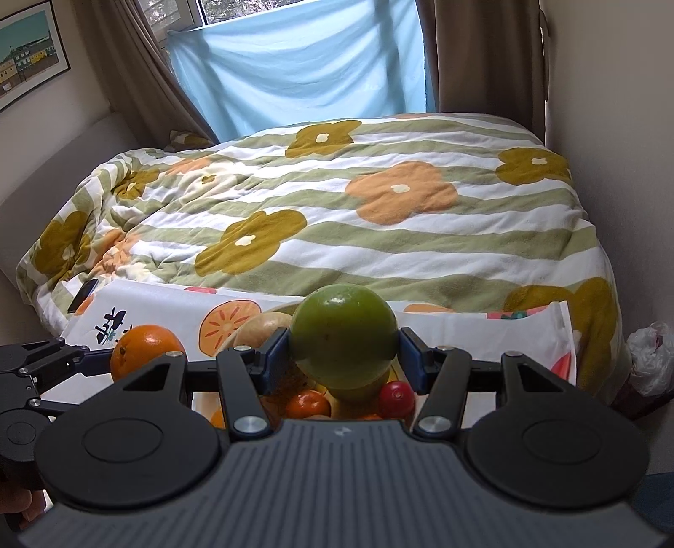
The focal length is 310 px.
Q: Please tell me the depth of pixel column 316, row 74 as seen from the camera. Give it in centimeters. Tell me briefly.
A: The depth of pixel column 316, row 74 is 132.1 centimeters.
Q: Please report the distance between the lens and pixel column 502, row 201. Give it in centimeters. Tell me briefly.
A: The camera is separated from pixel column 502, row 201 by 67.5 centimeters.
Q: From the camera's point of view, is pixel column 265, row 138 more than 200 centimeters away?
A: no
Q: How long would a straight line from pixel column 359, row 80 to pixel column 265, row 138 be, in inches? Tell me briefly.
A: The distance separating pixel column 359, row 80 and pixel column 265, row 138 is roughly 21.2 inches.
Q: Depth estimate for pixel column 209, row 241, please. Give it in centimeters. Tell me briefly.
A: Measured from the camera, pixel column 209, row 241 is 82.4 centimeters away.
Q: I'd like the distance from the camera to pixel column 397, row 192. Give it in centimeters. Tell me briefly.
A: Pixel column 397, row 192 is at a depth of 77.7 centimeters.
